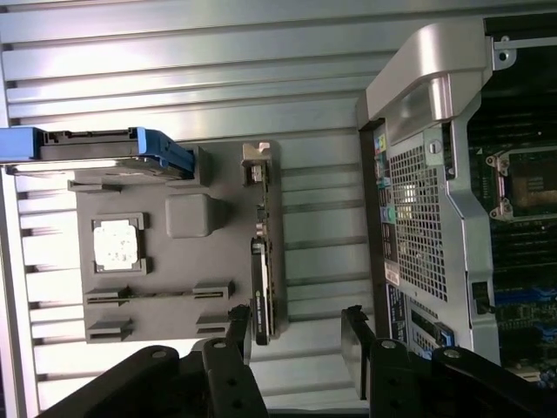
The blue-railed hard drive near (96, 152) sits 21 centimetres from the camera.
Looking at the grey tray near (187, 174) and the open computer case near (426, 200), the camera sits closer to the open computer case.
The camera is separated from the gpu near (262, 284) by 29 centimetres.
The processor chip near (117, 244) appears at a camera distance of 35 centimetres.
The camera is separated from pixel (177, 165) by 28 centimetres.
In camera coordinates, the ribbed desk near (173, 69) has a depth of 37 centimetres.
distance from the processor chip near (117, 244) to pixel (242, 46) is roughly 25 centimetres
